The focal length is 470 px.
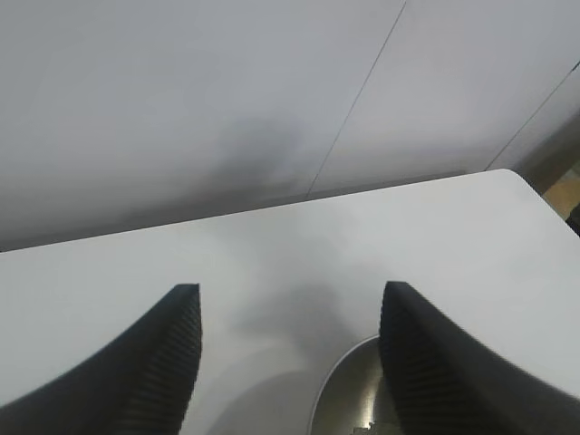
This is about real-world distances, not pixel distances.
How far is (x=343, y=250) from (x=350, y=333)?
116 mm

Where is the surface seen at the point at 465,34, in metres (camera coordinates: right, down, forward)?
(0.220, -0.222, 0.612)

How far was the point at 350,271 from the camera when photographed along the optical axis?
0.555 meters

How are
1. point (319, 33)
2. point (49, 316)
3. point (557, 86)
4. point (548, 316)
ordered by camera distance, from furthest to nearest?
point (557, 86)
point (548, 316)
point (319, 33)
point (49, 316)

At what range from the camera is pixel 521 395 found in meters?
0.071

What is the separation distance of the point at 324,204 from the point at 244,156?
4.97 inches

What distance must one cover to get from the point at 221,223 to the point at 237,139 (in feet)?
0.338

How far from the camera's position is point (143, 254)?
48.6 cm

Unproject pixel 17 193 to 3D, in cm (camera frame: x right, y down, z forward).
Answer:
(-27.7, -1.2, 47.0)

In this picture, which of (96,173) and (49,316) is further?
(96,173)

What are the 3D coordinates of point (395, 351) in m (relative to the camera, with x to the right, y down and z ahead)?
(0.023, 0.034, 0.110)

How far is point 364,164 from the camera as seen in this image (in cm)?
74.9

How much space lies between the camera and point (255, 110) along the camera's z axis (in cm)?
53.8

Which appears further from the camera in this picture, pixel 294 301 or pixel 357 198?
pixel 357 198

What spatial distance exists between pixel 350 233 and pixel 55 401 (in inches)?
21.41

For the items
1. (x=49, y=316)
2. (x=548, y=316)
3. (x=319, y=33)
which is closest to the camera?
(x=49, y=316)

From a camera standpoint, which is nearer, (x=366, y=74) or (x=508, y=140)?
(x=366, y=74)

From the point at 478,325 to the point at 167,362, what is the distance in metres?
0.537

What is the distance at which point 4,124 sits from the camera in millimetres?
408

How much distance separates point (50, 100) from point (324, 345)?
1.121 feet

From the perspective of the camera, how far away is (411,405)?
0.099 m

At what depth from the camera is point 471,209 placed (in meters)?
0.726

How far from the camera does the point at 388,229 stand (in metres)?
0.633
